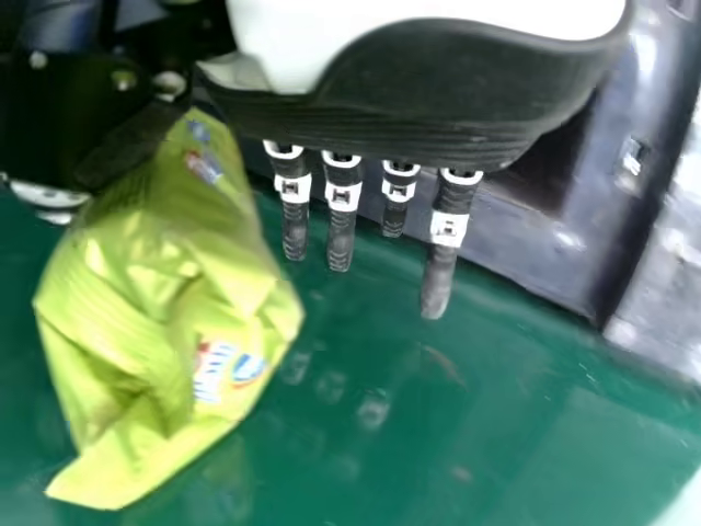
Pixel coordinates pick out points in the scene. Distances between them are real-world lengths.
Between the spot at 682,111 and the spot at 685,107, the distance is 0.2 centimeters.
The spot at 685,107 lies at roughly 14.6 centimeters from the camera.
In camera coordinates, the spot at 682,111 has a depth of 14.6 centimeters.
